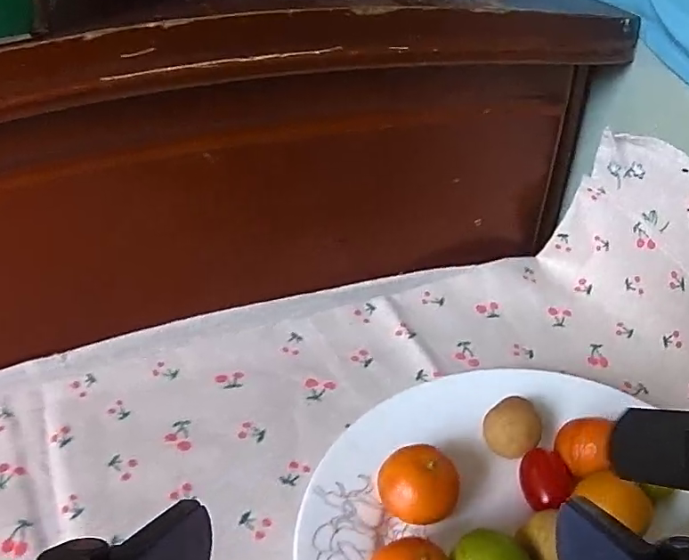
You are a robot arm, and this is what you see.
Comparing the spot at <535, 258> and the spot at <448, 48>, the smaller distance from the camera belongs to the spot at <448, 48>.
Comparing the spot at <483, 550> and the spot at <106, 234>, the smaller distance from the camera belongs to the spot at <483, 550>.
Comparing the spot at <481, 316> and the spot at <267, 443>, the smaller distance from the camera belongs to the spot at <267, 443>.
